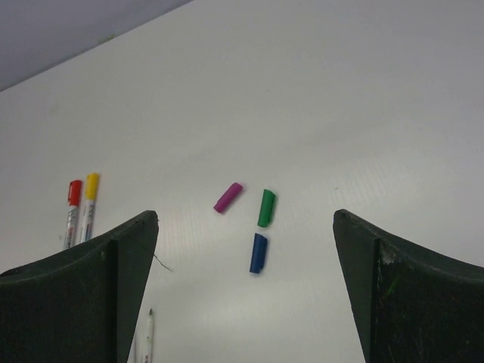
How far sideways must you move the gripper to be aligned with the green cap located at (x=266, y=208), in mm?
23 millimeters right
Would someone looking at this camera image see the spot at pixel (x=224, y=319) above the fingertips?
nope
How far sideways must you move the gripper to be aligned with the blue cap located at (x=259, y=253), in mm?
14 millimeters right
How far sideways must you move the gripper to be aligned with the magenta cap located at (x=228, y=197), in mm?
21 millimeters left
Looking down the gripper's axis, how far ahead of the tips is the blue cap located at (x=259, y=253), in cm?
5.9 centimeters
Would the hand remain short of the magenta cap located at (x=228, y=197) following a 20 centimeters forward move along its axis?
nope
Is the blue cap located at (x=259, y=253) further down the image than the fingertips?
yep
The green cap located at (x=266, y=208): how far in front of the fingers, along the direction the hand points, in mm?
105 millimeters
